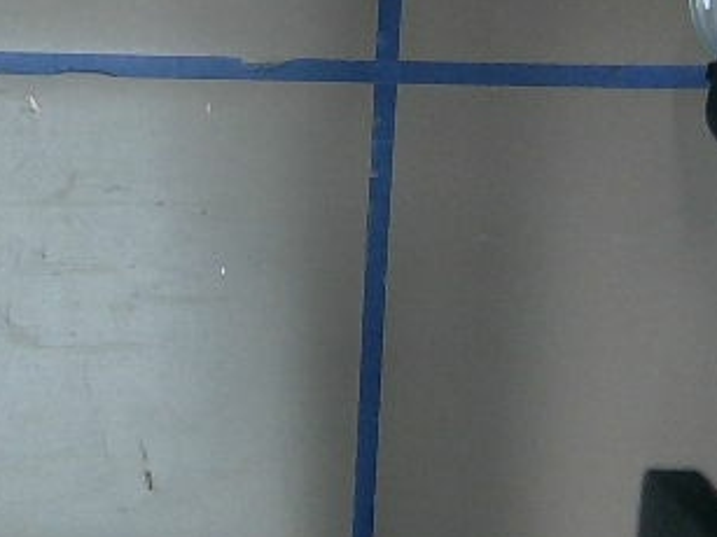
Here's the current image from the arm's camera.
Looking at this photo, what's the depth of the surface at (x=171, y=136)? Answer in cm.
47.5

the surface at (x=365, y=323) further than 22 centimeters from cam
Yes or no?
yes

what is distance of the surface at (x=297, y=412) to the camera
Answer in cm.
51.2

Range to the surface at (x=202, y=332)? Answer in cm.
49.8

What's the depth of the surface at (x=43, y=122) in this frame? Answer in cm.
46.7

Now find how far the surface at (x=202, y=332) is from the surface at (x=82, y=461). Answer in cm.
8.5

